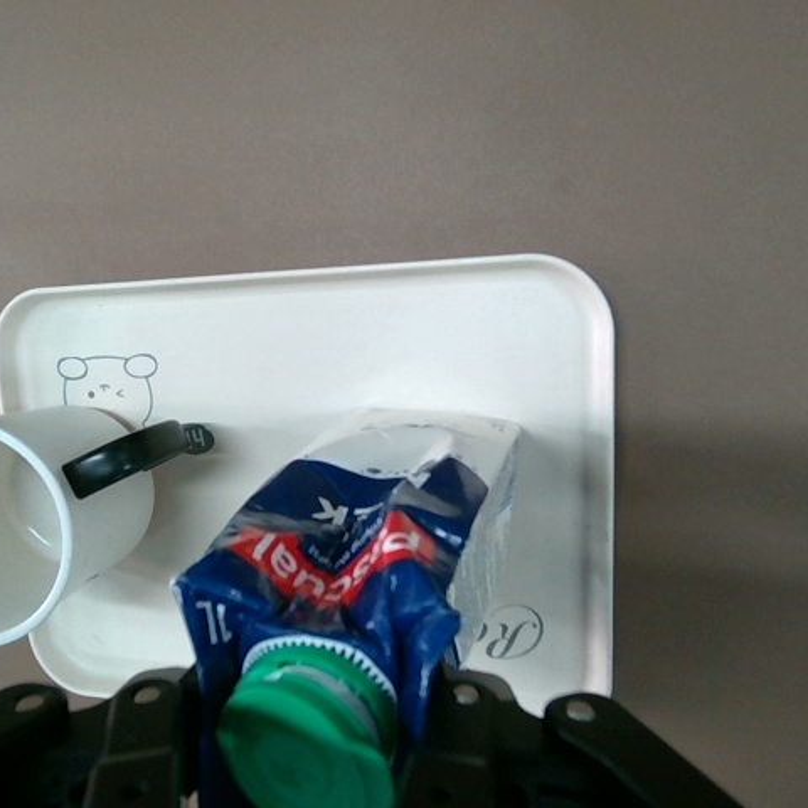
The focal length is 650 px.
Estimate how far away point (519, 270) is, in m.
0.28
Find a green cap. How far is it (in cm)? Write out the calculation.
Pixel: (307, 719)
Opposite edges: (219, 722), (394, 722)
Size in pixels = 394 − 219 = 175 px
Physical size ≈ 3.0 cm
Depth = focal length × physical size ÷ size in pixels = 650 × 3.0 ÷ 175 = 11.1 cm
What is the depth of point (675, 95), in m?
0.26
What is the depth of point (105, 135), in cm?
31.9
